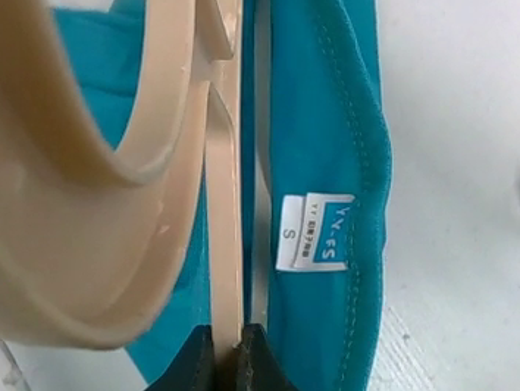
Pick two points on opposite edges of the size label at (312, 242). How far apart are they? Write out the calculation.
Physical size ≈ 2.8 cm
Edges: (310, 271), (318, 192)
Apparent size = √((318 - 310)² + (271 - 192)²) = 79 px
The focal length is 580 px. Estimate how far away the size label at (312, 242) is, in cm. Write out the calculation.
Distance from the camera = focal length · physical size / apparent size = 580 · 2.8 / 79 = 20.6 cm
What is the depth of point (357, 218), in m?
0.20
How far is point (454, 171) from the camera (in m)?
0.42
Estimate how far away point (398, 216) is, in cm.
41.8
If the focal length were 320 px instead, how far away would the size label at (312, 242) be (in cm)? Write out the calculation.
Distance from the camera = focal length · physical size / apparent size = 320 · 2.8 / 79 = 11.3 cm
